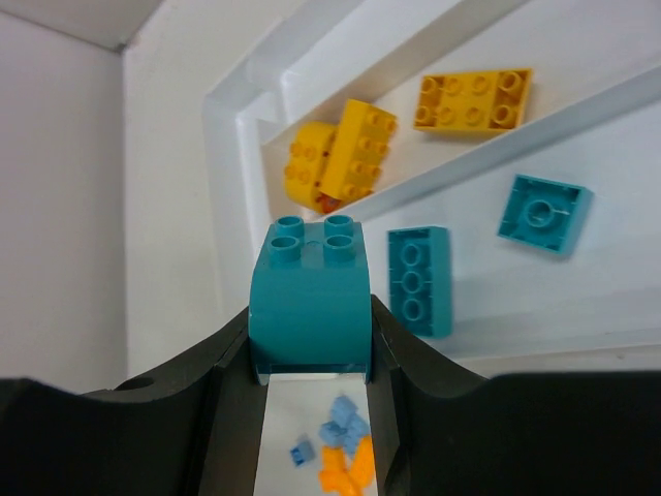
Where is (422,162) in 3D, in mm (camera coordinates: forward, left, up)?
(261, -58, 56)

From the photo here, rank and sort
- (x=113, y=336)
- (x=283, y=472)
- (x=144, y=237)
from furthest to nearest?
(x=113, y=336)
(x=144, y=237)
(x=283, y=472)

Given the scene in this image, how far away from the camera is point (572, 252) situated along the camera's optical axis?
0.200 metres

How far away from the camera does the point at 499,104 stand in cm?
21.0

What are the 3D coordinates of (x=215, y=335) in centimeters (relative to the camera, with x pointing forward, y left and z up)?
(10.3, 3.0, -2.1)

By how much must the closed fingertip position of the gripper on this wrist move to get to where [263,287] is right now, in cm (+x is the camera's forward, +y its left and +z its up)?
(-4.0, 1.3, 0.9)

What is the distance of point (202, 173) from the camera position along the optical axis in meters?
0.475

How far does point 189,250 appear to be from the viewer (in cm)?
49.6

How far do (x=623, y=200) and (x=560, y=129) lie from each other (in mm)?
44

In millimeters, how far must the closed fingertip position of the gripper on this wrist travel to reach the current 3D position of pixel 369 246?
147

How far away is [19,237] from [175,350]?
341 millimetres

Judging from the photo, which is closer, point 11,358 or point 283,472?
point 283,472

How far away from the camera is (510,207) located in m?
0.199

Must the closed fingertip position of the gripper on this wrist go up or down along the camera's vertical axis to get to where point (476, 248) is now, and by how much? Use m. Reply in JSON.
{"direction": "up", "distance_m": 0.021}

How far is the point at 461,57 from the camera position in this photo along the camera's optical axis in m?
0.243

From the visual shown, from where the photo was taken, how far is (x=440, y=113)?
0.228 m

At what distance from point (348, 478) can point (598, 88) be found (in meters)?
0.292

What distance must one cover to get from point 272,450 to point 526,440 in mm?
387

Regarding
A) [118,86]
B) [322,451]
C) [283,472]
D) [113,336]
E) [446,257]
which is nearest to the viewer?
[446,257]

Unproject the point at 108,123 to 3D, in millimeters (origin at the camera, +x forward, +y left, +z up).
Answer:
(742, 410, 234)

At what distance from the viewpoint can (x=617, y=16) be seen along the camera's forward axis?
0.189 meters

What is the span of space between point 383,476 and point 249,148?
363 mm

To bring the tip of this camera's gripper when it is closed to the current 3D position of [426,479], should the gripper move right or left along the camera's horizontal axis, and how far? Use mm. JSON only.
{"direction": "right", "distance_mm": 19}

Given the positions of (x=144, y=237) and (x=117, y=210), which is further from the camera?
(x=117, y=210)

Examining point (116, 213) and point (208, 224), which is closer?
point (208, 224)

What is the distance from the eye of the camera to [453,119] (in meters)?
0.224

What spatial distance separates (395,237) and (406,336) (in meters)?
0.153
